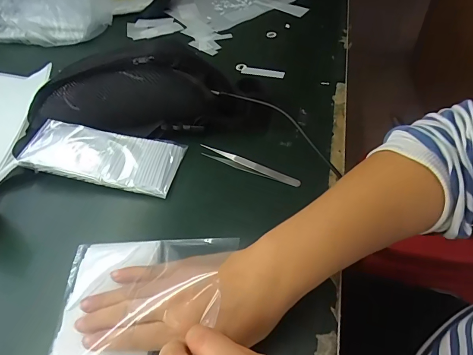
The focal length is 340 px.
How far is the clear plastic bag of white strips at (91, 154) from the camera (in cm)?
42.6
